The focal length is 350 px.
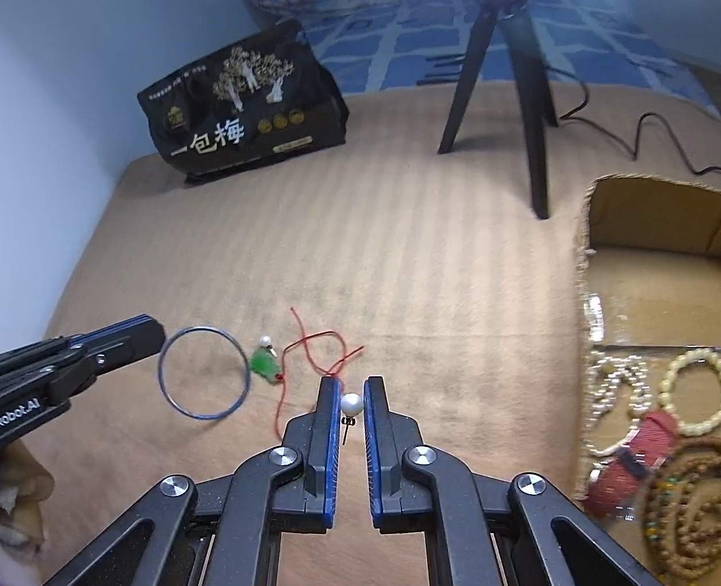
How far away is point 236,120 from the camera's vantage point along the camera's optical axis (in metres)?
0.349

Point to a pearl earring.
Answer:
(350, 405)

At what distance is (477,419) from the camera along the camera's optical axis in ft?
0.617

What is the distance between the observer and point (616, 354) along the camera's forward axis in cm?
17.1

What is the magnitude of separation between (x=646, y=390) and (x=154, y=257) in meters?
0.488

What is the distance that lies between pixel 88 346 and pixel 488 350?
0.221 m

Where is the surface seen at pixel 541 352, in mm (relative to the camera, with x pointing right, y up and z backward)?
(111, -36, -195)

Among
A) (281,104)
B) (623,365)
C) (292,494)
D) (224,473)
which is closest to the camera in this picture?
(292,494)

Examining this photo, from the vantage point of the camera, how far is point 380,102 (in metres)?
0.392

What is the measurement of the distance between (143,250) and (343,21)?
76.2 cm

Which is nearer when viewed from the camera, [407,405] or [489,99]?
[407,405]

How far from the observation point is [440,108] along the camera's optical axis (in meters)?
0.353

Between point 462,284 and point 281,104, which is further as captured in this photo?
point 281,104

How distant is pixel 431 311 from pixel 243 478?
187mm

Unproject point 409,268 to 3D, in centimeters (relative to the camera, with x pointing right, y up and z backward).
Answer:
(3.6, 1.8, -25.8)

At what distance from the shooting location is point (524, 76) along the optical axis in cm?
19.4

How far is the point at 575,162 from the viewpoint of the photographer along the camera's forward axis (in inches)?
10.35

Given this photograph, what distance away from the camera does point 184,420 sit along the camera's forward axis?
0.247 meters

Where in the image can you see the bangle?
[204,371]
